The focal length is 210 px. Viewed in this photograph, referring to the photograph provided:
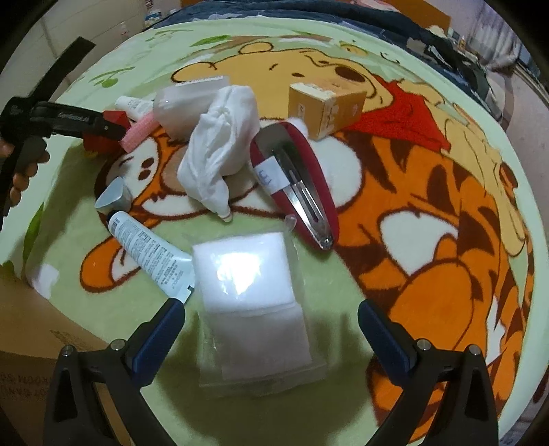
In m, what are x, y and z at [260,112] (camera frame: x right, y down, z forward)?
(-0.011, -0.139, 0.206)

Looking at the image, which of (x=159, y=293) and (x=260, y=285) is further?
(x=159, y=293)

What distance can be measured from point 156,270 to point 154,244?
0.020 metres

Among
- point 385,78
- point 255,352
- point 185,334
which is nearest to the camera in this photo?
point 255,352

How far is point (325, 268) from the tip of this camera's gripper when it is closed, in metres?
0.048

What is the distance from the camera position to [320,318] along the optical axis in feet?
0.461

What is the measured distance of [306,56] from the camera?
10.44 inches

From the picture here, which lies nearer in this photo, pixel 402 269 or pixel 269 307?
pixel 269 307

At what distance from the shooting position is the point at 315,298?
0.145 m

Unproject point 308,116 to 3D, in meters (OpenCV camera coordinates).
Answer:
(0.035, -0.110, 0.168)

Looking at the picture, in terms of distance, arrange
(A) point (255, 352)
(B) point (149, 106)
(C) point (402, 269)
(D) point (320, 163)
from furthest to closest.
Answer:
1. (B) point (149, 106)
2. (D) point (320, 163)
3. (C) point (402, 269)
4. (A) point (255, 352)

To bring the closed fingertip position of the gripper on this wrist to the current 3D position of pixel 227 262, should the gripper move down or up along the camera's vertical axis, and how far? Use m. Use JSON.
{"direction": "up", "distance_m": 0.022}

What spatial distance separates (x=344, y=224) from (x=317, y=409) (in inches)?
5.86

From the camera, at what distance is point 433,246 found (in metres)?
0.158

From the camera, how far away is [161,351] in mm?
77

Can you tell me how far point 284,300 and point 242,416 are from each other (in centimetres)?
10.0

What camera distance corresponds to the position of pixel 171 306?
9.5 centimetres

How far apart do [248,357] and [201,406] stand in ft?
0.221

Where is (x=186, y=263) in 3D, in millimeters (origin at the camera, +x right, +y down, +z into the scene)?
(-61, 19, 144)

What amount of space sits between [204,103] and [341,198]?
0.499ft

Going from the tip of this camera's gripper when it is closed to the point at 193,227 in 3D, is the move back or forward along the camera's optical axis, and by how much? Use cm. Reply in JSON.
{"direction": "forward", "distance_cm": 3.2}

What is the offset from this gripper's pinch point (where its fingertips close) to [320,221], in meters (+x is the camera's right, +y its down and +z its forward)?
(0.033, -0.047, 0.009)

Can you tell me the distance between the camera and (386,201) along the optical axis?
0.555 ft

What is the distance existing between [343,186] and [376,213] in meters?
0.038

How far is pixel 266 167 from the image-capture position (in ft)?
0.462

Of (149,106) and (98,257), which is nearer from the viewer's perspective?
(98,257)

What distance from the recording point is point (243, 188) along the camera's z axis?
0.568 ft
